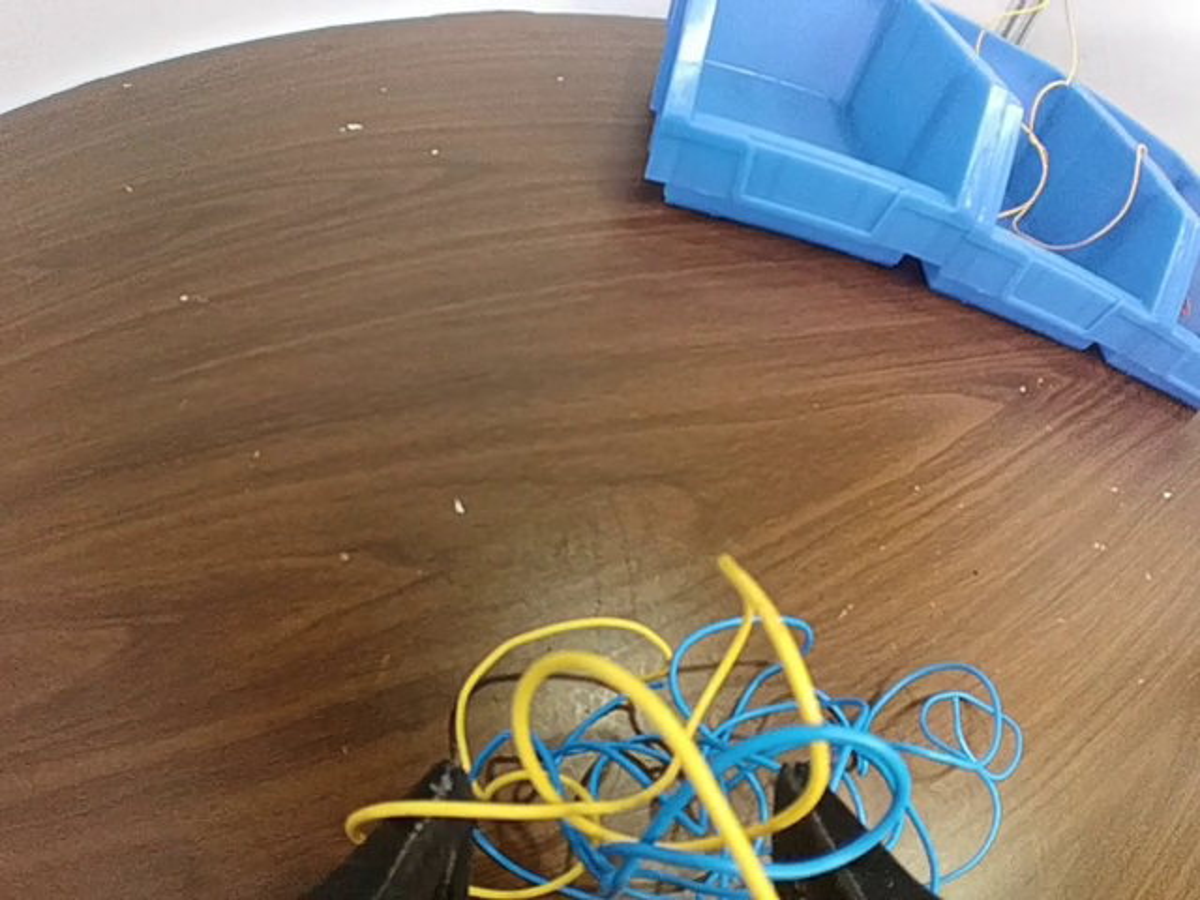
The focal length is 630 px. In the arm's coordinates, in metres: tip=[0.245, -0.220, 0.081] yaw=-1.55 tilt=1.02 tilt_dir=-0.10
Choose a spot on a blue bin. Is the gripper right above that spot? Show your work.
Blue bin: pixel (835, 122)
Spot straight below the gripper: (566, 809)
Error right in the image ≈ 0.160 m
Error up in the image ≈ 0.407 m
Image right, in the arm's axes = (cos(yaw), sin(yaw)) = (cos(-1.55), sin(-1.55)) = (0.021, -1.000)
Image up, in the arm's axes = (-sin(yaw), cos(yaw)) = (1.000, 0.021)
Move = error right * image right + error up * image up = 0.160 * (0.021, -1.000) + 0.407 * (1.000, 0.021) = (0.410, -0.151) m
Target = tip + move = (0.245, -0.220) + (0.410, -0.151) = (0.655, -0.371) m
Distance to move = sqrt(0.410^2 + (-0.151)^2) = 0.437 m
Lined up (within 0.02 m)? 0.437 >= 0.02, so no
